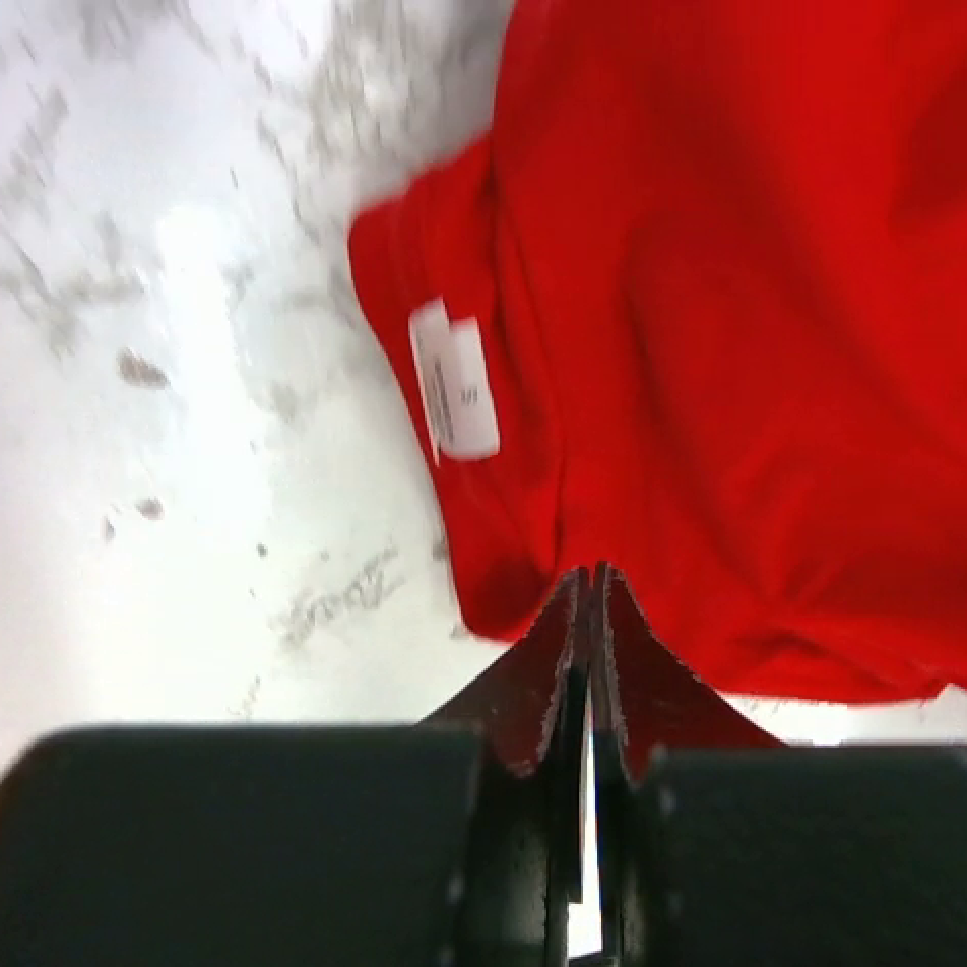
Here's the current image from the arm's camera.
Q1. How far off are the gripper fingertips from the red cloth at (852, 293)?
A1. 9.1 centimeters

